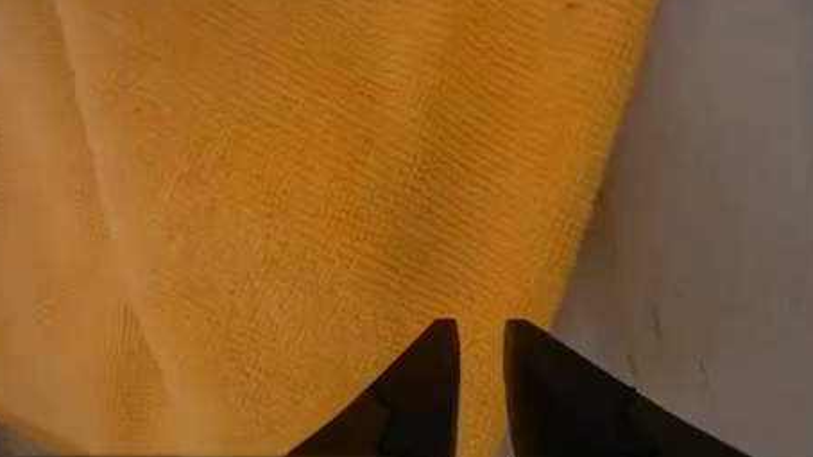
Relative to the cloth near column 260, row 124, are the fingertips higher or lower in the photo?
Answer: lower
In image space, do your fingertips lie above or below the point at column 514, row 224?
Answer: below
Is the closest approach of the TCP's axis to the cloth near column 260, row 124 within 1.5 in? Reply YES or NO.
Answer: NO
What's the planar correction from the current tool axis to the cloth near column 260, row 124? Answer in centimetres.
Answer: 5.5 cm left; 3.6 cm up
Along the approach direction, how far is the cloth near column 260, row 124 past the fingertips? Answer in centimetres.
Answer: 5.1 cm
